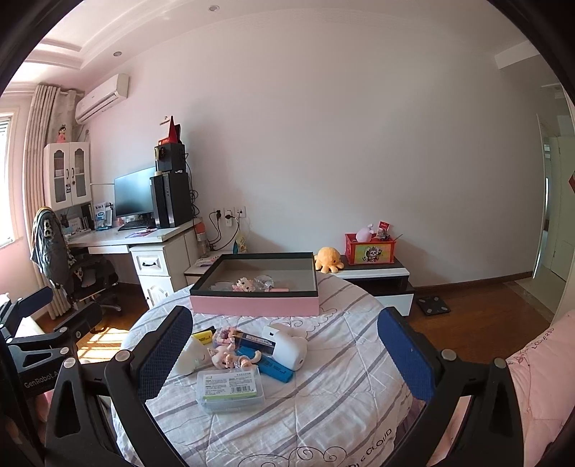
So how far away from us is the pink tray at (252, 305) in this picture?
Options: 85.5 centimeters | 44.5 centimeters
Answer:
44.5 centimeters
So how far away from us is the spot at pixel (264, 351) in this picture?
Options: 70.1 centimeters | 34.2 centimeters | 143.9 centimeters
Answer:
34.2 centimeters
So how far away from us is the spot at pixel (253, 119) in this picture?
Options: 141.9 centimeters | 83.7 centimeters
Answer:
141.9 centimeters
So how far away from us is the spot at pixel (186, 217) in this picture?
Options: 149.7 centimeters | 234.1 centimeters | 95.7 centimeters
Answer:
149.7 centimeters
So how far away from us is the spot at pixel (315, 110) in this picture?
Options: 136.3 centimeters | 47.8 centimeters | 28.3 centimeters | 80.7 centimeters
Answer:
136.3 centimeters
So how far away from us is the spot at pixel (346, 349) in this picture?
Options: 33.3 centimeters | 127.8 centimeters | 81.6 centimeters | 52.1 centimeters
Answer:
33.3 centimeters
